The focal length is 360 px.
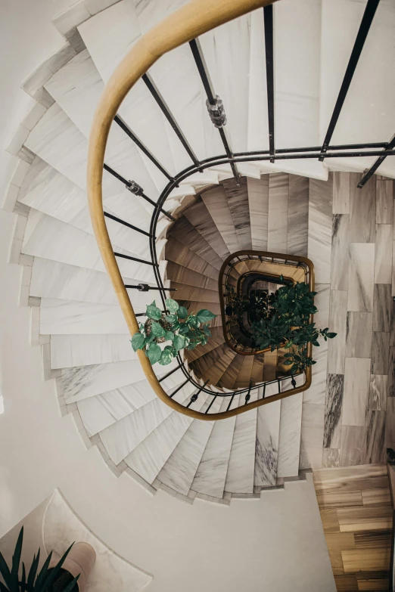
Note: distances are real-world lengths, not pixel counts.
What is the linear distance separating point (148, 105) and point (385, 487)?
4.38m

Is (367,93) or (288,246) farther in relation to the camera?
(288,246)

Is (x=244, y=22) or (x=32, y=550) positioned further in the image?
(x=32, y=550)

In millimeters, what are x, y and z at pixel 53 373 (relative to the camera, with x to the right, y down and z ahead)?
(-1493, 807, 3775)

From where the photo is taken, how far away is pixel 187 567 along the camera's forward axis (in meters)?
4.34

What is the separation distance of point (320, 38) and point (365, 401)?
336 centimetres

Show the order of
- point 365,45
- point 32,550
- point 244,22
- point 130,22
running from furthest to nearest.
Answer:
point 32,550, point 130,22, point 244,22, point 365,45

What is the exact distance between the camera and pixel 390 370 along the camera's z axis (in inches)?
148

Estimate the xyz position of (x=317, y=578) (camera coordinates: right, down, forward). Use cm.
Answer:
(140, 330, 426)

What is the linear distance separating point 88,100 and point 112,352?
7.25ft

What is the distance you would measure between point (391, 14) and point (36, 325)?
3.47 metres

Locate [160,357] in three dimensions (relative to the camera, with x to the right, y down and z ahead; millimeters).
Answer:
(-226, 382, 2242)

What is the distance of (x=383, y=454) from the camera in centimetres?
391

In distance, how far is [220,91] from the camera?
2172 millimetres

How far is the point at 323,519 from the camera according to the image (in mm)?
4133

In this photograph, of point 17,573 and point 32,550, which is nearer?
point 17,573

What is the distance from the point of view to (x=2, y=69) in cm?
269

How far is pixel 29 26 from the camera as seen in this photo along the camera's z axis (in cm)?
260

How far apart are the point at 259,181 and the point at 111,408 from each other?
9.62ft

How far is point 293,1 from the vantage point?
66.2 inches

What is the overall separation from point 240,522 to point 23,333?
3.32 m

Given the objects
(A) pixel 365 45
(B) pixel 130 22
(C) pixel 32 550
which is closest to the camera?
(A) pixel 365 45

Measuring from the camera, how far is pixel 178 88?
2.27m
